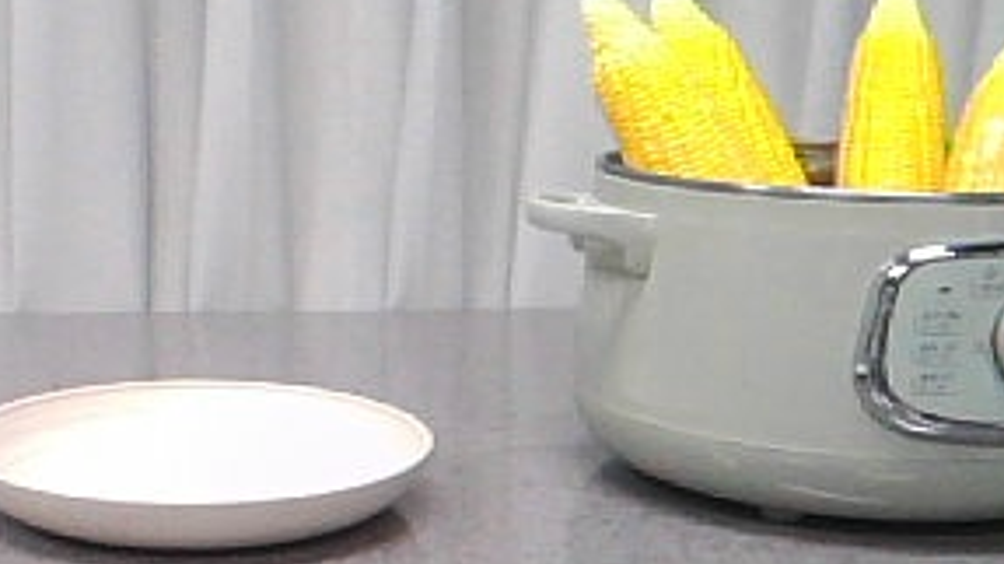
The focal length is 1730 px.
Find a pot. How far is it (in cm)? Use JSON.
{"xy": [823, 352], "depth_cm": 65.3}
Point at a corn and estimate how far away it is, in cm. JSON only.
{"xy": [893, 99], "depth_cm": 80.0}
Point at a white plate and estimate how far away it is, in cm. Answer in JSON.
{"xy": [173, 460], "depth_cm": 76.1}
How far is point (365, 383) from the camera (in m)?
0.941
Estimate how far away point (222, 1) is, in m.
1.084
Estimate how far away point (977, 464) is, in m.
0.652
